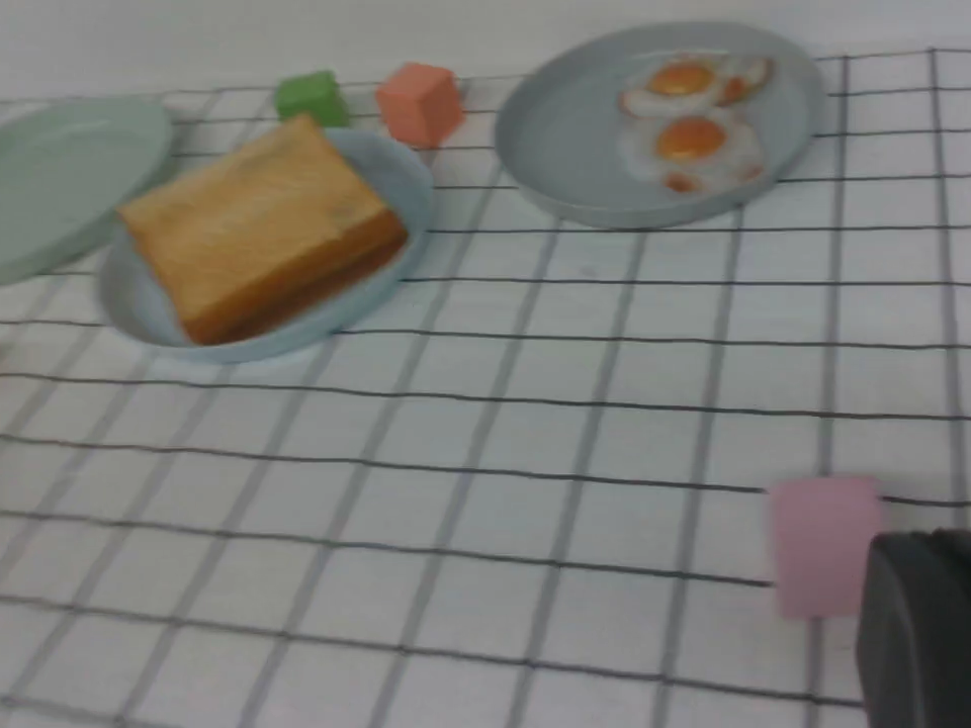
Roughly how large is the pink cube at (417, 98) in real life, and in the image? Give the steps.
Real size ≈ 5.3 cm
Endpoints: (409, 62), (429, 147)
Apparent size = √((429 - 409)² + (147 - 62)²) = 87 px
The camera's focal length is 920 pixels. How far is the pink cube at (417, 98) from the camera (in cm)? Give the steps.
Depth = focal length × real size / apparent size = 920 × 5.3 / 87 = 56.0 cm
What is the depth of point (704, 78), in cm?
54.7
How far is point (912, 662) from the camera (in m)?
0.09
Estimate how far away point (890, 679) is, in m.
0.09
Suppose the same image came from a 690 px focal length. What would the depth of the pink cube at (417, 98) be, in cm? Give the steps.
Depth = focal length × real size / apparent size = 690 × 5.3 / 87 = 42.0 cm
